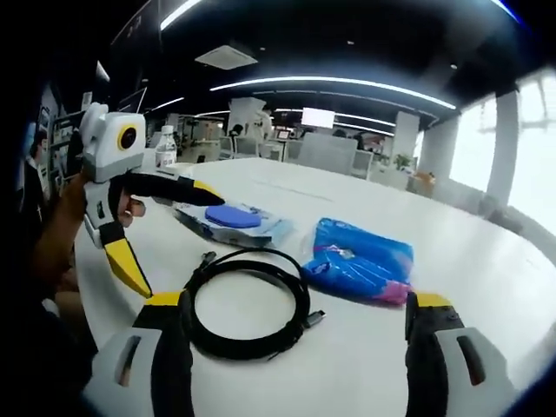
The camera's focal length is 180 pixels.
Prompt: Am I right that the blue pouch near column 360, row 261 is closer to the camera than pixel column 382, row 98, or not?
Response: Yes.

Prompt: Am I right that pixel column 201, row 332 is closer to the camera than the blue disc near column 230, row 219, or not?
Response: Yes.

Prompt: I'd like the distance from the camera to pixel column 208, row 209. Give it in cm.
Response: The camera sees pixel column 208, row 209 at a depth of 31.1 centimetres.

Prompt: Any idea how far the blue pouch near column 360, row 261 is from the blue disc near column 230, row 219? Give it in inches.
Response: The distance from the blue pouch near column 360, row 261 to the blue disc near column 230, row 219 is 8.1 inches.

